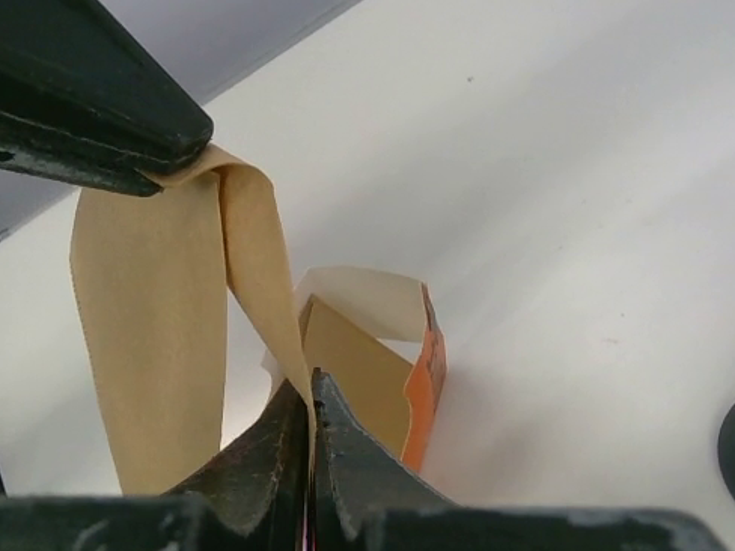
Where along the depth axis is the spot at pixel [347, 423], counting from the camera? [cm]
Answer: 10.6
Give me the range from the camera to the spot at pixel [544, 33]. [cm]
Answer: 48.6
Does the camera see the spot at pixel [609, 136] from a shorter distance than the spot at pixel [642, 435]?
Answer: no
Let me know the depth of the spot at pixel [619, 494]. [cm]
Answer: 32.1
Let me check the distance from the spot at pixel [476, 148] to the spot at pixel [609, 136]. [cm]
Answer: 9.1
If I'm looking through this camera, how far away is the spot at pixel [335, 85]? [cm]
Answer: 50.4
Estimate the distance from the camera to the spot at pixel [476, 148]. [cm]
Answer: 44.6
Straight-line distance, the spot at pixel [619, 494] to the spot at pixel [335, 85]? [cm]
Answer: 37.2
